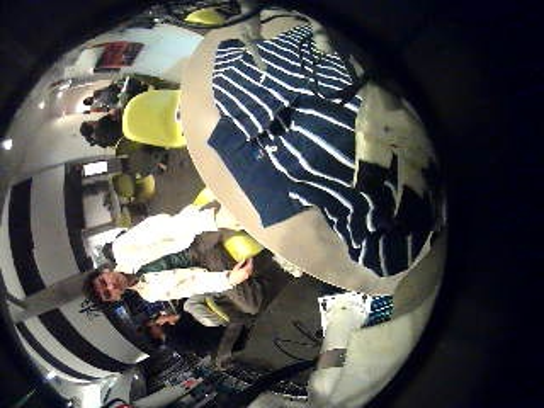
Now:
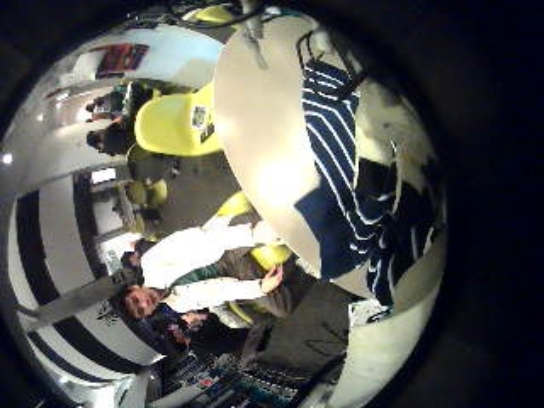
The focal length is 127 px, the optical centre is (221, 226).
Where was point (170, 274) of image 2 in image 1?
[139, 259]
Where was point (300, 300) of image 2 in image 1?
[272, 296]
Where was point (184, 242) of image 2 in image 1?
[155, 228]
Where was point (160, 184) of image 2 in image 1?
[149, 179]
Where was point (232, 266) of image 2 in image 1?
[202, 255]
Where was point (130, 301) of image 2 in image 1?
[97, 284]
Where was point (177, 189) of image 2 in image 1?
[164, 184]
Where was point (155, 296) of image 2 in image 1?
[121, 280]
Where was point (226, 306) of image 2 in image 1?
[202, 302]
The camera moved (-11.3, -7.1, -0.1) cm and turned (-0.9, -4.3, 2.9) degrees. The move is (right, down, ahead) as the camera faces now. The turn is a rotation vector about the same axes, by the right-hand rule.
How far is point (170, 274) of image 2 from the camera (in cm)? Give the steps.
In image 1: (139, 259)
Lens distortion: too large to triangulate
Depth by eye: about 59.6 cm
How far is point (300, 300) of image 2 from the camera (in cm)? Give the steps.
In image 1: (272, 296)
Lens distortion: too large to triangulate
Depth by eye: about 59.2 cm
